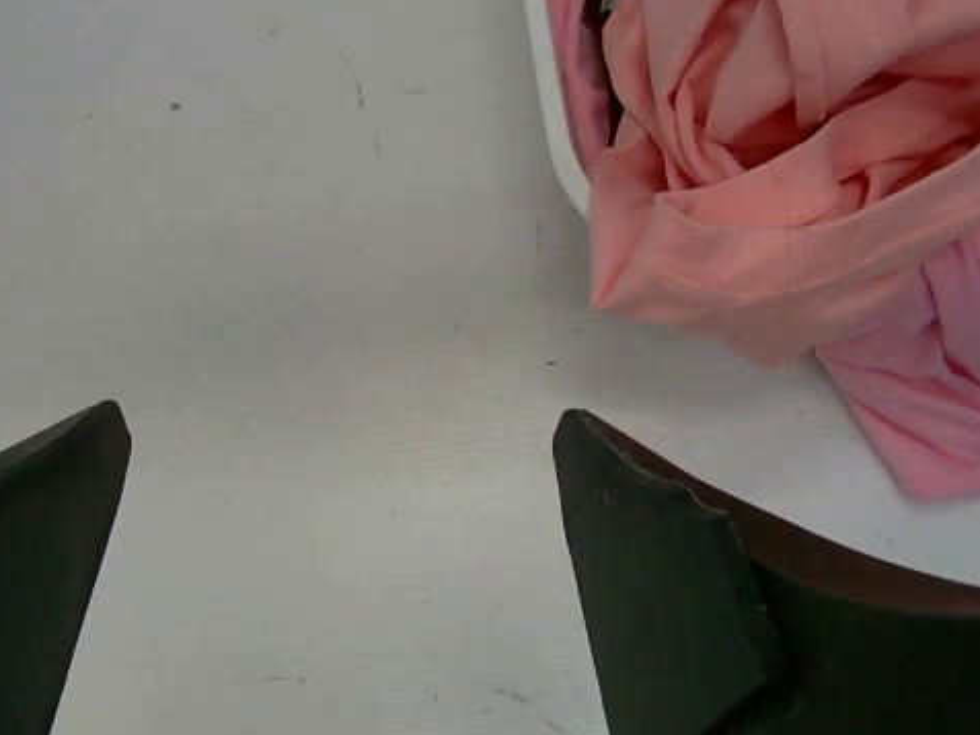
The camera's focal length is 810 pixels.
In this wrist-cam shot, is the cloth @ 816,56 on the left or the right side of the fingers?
right
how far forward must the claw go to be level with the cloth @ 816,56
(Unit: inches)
6.8
